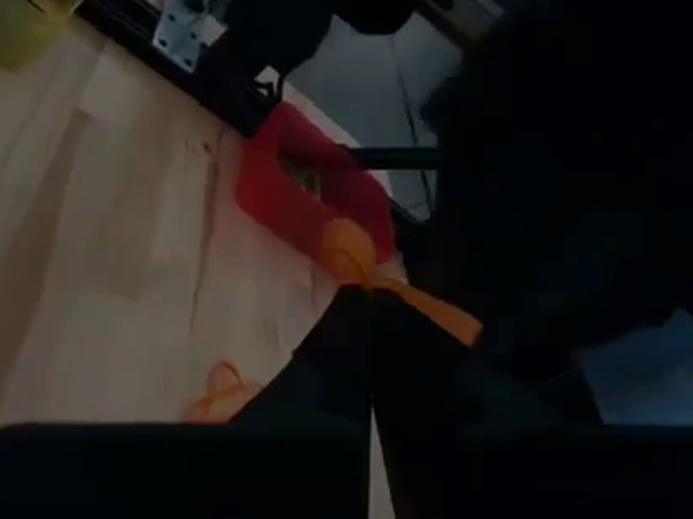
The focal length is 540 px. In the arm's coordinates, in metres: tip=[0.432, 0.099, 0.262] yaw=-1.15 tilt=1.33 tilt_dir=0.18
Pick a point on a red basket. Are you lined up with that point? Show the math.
Red basket: pixel (277, 200)
Spot straight below the gripper: below the image
Gap right in the image ≈ 0.123 m
Gap up in the image ≈ 0.356 m
Image right, in the arm's axes = (cos(yaw), sin(yaw)) = (cos(-1.15), sin(-1.15)) = (0.408, -0.913)
Image up, in the arm's axes = (-sin(yaw), cos(yaw)) = (0.913, 0.408)
Move = gap right * image right + gap up * image up = 0.123 * (0.408, -0.913) + 0.356 * (0.913, 0.408) = (0.375, 0.033) m
Goal = tip + move = (0.432, 0.099) + (0.375, 0.033) = (0.807, 0.132) m
Distance to move = sqrt(0.375^2 + 0.033^2) = 0.376 m
Lined up (within 0.02 m)? 0.376 >= 0.02, so no
